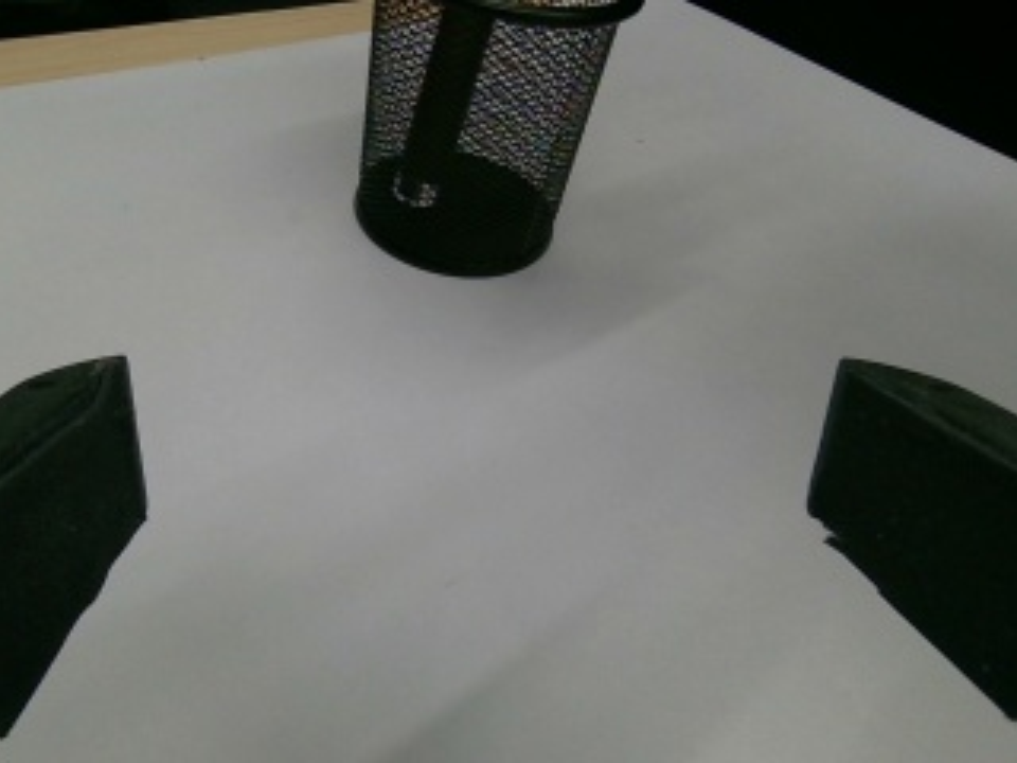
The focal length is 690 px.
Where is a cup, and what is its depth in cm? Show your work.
Position in the image: (481, 135)
Edge pixels: (366, 122), (578, 141)
Apparent span = sqrt((578 - 366)^2 + (141 - 122)^2) = 213 px
Real span ≈ 7.5 cm
Distance from the camera = focal length * real span / apparent span = 690 * 7.5 / 213 = 24.3 cm
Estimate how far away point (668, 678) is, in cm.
17.1
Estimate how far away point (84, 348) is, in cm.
21.6
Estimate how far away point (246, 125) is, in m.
0.32
